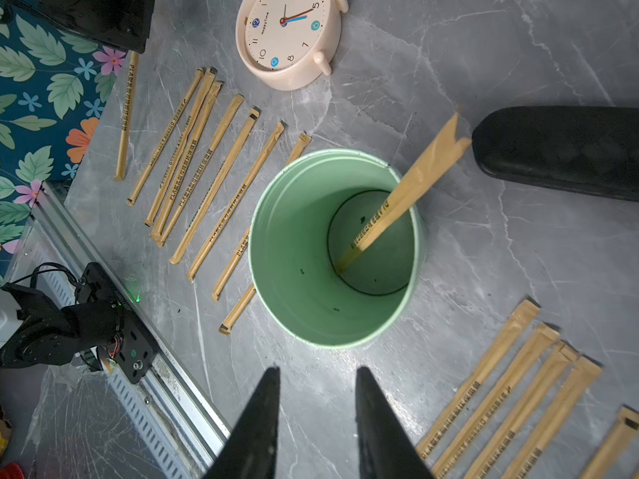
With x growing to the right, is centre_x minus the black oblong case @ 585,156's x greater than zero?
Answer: no
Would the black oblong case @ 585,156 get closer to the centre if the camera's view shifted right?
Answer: yes
